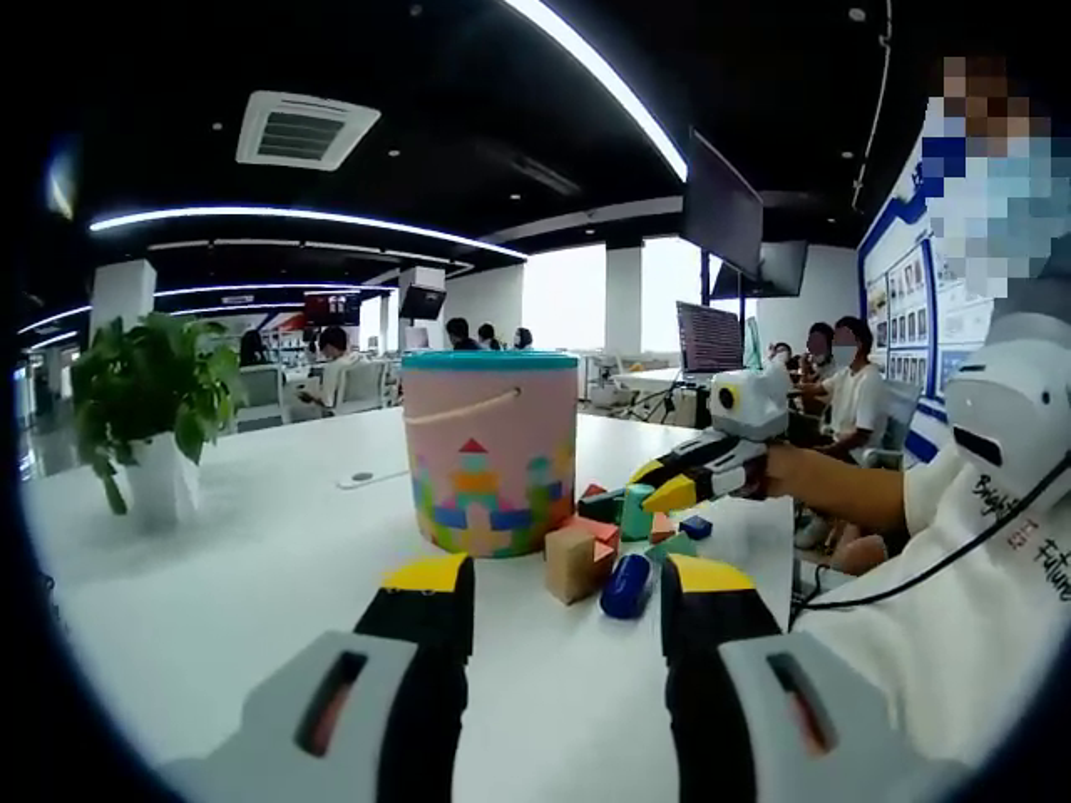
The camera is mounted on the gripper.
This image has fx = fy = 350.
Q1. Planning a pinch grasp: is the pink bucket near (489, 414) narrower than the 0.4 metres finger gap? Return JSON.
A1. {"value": true}

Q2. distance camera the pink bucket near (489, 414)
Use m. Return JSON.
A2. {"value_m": 0.306}

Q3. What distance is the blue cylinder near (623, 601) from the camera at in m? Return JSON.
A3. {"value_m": 0.241}

